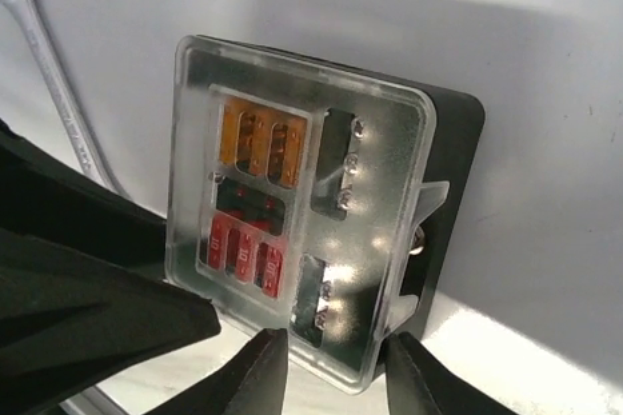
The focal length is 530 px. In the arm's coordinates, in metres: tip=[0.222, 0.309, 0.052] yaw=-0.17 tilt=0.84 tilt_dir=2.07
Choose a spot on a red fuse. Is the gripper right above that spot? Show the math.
Red fuse: pixel (271, 278)
Spot straight below the gripper: (326, 338)
Offset right in the image: about -0.019 m
Offset up in the image: about 0.015 m
Image right, in the arm's axes = (cos(yaw), sin(yaw)) = (cos(-0.17), sin(-0.17)) = (0.986, -0.169)
Image up, in the arm's axes = (-sin(yaw), cos(yaw)) = (0.169, 0.986)
Move = offset right * image right + offset up * image up = -0.019 * (0.986, -0.169) + 0.015 * (0.169, 0.986) = (-0.016, 0.018) m
New position = tip + move = (0.222, 0.309) + (-0.016, 0.018) = (0.206, 0.327) m
Distance to move = sqrt((-0.016)^2 + 0.018^2) = 0.024 m
Lined up (within 0.02 m)? 0.024 >= 0.02, so no
